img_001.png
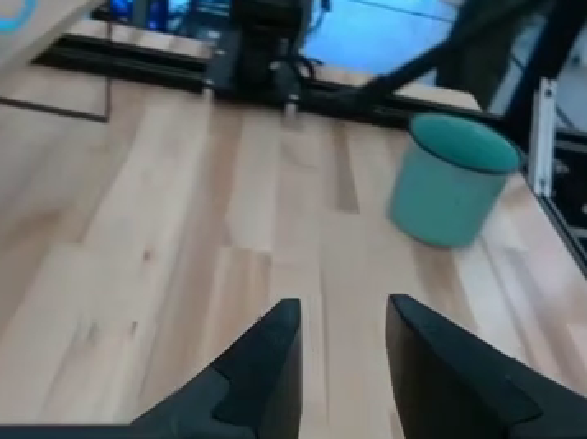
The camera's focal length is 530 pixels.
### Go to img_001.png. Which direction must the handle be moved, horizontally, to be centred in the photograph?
right

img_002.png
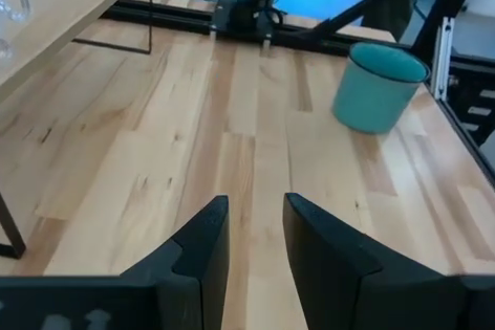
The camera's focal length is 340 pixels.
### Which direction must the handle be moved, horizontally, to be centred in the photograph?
right

